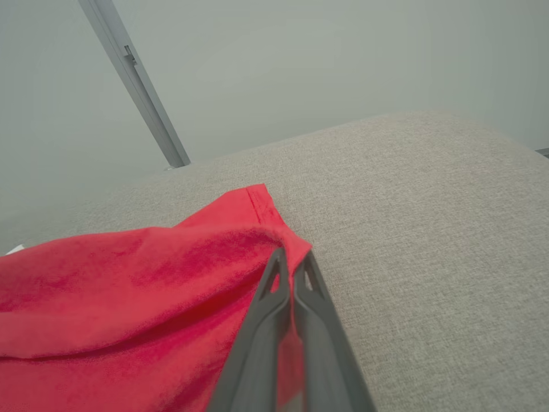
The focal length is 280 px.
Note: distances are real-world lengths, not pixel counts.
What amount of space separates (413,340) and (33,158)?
2.885 feet

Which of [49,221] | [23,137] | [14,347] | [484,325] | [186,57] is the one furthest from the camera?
[23,137]

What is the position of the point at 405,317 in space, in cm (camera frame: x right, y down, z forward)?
(7.4, 6.3, 15.1)

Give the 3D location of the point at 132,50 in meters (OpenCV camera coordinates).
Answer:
(-0.275, -0.301, 0.577)

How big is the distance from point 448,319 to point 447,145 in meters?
0.206

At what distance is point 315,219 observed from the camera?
0.763ft

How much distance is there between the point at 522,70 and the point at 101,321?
86.2 cm

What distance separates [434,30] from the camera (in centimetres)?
56.1

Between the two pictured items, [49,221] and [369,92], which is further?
[369,92]

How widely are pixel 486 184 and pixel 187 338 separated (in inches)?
9.90

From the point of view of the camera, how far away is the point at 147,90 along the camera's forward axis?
620 mm

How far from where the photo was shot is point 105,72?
23.88 inches

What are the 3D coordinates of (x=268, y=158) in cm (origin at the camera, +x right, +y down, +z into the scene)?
(-0.8, -5.8, 35.6)

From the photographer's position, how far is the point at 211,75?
0.604 meters

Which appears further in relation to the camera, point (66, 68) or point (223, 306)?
point (66, 68)

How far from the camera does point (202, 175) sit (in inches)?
14.00

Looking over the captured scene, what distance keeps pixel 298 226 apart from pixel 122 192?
0.841 ft

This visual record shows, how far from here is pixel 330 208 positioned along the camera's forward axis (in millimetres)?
240

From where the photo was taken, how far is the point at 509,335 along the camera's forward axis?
13.1 cm

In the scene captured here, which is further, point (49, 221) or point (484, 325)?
point (49, 221)

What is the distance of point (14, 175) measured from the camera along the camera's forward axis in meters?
0.718

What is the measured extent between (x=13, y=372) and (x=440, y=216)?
11.63 inches

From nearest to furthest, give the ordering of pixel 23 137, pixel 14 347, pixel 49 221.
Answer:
1. pixel 14 347
2. pixel 49 221
3. pixel 23 137
